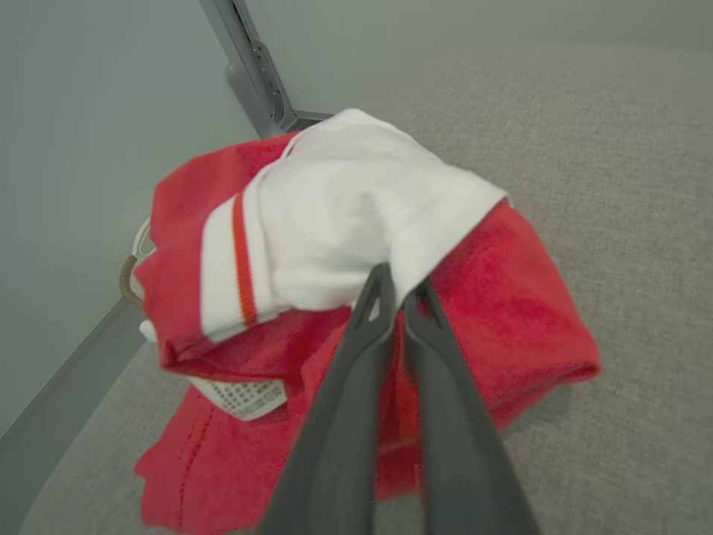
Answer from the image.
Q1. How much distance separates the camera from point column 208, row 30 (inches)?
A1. 23.7 inches

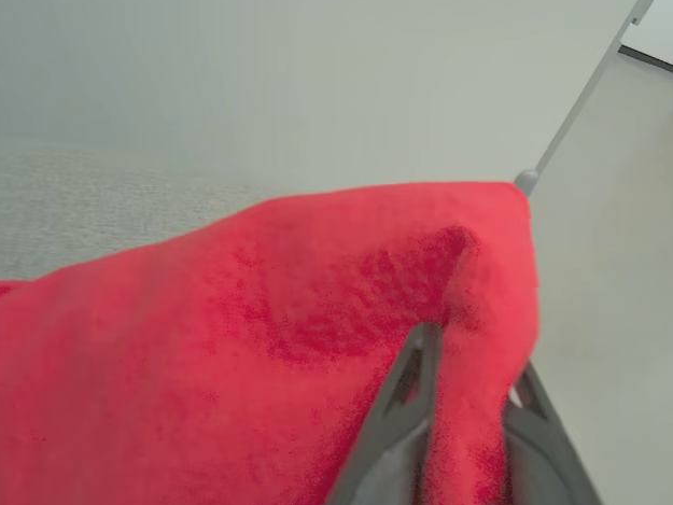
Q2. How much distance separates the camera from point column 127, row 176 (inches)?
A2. 15.1 inches

